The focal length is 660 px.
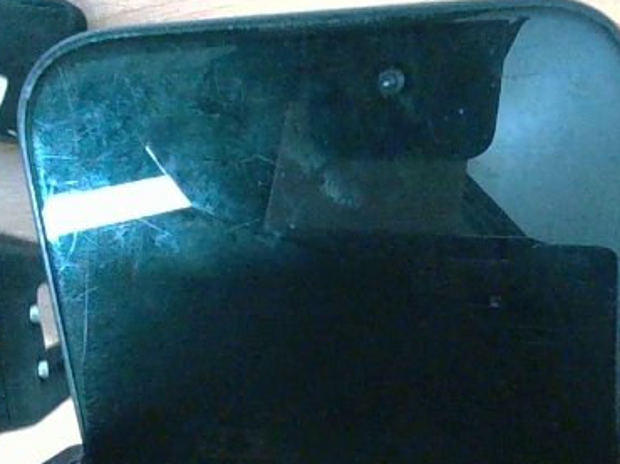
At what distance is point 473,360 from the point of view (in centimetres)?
7.9

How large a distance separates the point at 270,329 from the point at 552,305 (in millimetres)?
34

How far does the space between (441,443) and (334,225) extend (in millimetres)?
31

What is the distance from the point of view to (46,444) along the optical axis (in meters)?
0.310

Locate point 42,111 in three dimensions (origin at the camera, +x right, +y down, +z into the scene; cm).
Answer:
(-3.2, -1.4, 8.1)

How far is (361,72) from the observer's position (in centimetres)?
7.6

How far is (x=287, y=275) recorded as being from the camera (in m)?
0.081

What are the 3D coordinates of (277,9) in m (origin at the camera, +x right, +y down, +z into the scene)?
(-0.014, -0.099, 0.298)

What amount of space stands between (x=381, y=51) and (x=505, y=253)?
0.091 feet

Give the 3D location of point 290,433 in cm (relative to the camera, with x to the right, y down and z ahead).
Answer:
(-0.2, 2.6, 8.4)

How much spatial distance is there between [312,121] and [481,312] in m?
0.030

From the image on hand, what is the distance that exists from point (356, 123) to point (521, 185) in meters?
0.021

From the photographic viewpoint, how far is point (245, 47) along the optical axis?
7.7 cm

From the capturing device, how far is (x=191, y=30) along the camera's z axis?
0.077 m

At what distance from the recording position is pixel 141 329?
8.3cm

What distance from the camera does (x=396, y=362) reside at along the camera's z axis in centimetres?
8.0

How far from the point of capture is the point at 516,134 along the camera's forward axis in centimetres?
7.4

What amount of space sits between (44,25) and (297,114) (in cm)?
31.4
